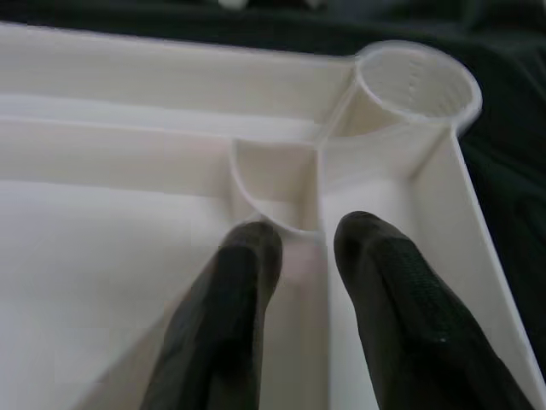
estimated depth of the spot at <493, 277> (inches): 4.6
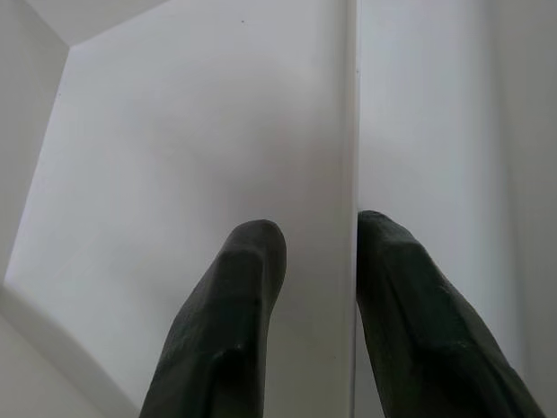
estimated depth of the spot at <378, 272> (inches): 2.8
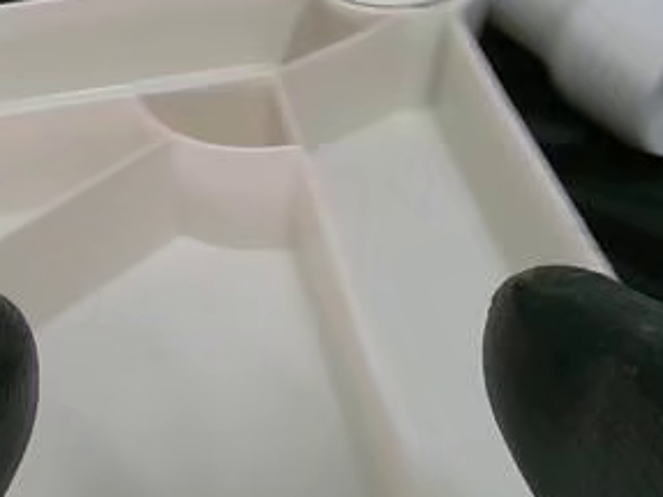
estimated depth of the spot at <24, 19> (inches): 9.9
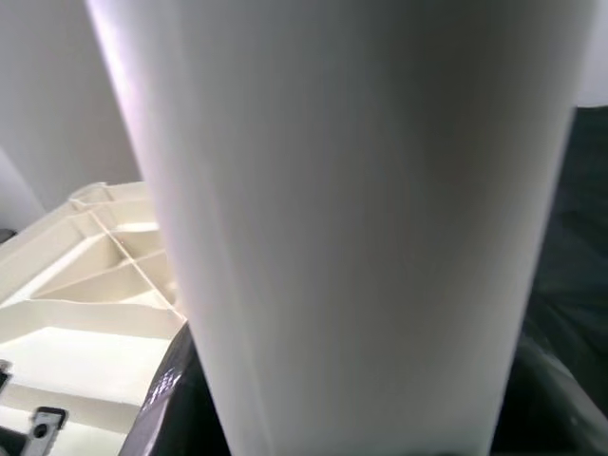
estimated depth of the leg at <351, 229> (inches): 1.7
